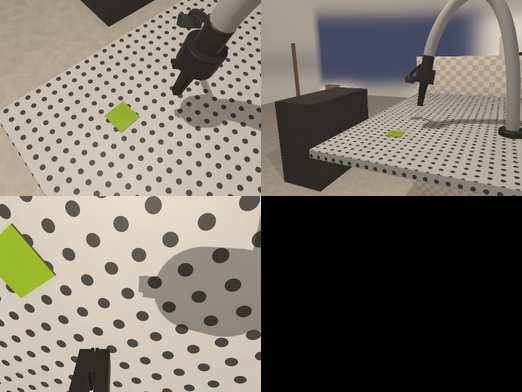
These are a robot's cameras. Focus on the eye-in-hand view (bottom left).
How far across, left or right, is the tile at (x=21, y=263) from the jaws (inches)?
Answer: 3 inches left
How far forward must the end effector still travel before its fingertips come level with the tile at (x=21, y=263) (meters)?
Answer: Roughly 0.11 meters
